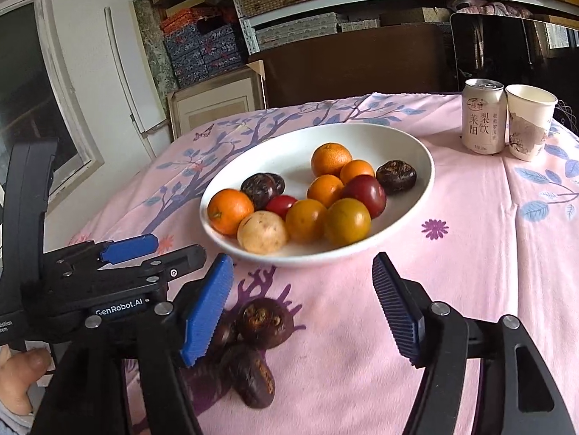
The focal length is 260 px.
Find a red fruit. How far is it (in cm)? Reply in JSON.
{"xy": [364, 189], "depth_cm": 21.3}
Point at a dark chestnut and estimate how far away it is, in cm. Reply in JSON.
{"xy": [265, 323], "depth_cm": 15.7}
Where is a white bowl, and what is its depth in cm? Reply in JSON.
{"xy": [286, 154], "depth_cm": 37.0}
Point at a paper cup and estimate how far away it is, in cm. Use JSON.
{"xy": [527, 143], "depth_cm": 22.8}
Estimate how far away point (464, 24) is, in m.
0.689
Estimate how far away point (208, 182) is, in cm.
38.9
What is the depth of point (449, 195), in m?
0.239
